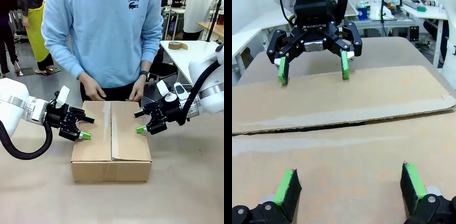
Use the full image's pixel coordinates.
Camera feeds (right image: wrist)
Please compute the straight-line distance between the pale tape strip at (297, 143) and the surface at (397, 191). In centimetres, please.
Somewhere around 10.5 centimetres.
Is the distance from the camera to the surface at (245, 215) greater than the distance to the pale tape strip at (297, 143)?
No.
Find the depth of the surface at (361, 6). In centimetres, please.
The surface at (361, 6) sits about 152.1 centimetres away.
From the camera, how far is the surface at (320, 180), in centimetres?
That's 14.6 centimetres.
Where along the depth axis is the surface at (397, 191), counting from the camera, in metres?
Roughly 0.130 metres.
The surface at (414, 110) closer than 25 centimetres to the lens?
Yes.
